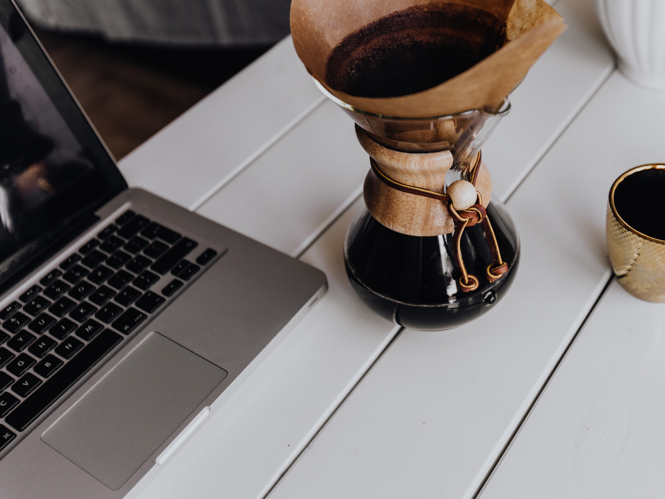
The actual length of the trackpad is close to 0.103m.
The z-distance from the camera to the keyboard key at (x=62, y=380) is 0.539m.
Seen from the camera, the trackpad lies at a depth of 0.526m.
